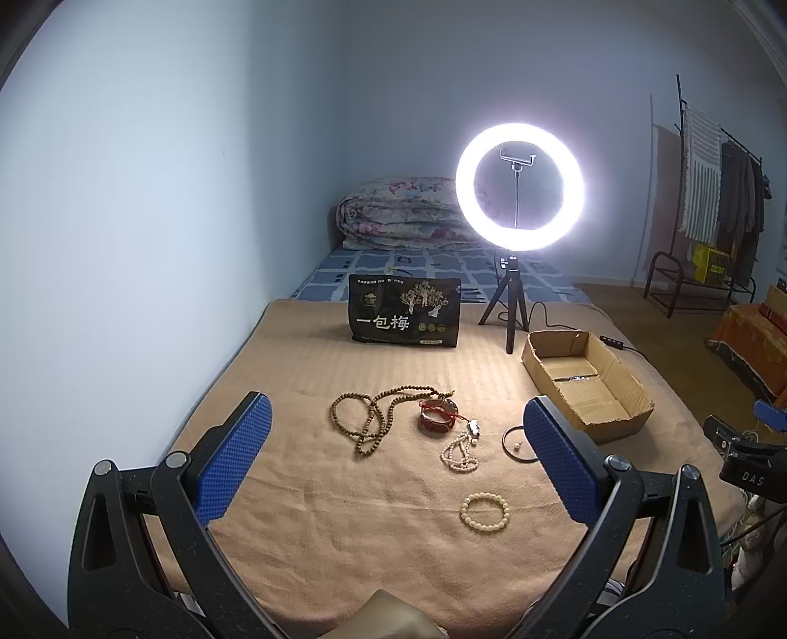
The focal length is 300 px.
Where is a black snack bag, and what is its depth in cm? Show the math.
Position in the image: (405, 317)
Edges: (348, 308), (460, 313)
Apparent size = √((460 − 348)² + (313 − 308)²) = 112 px
Actual size ≈ 23.4 cm
Distance from the camera = focal length × actual size ÷ apparent size = 300 × 23.4 ÷ 112 = 62.7 cm
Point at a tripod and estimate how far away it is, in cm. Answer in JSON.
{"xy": [517, 197], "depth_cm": 53.9}
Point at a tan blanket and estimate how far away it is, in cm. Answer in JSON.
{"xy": [305, 531], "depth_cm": 27.7}
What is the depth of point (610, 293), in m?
1.739
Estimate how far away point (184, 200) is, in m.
0.412
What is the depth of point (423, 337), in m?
0.634
